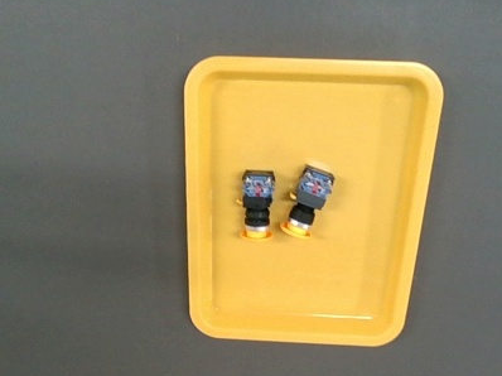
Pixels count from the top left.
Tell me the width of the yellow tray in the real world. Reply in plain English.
Close to 26 cm.
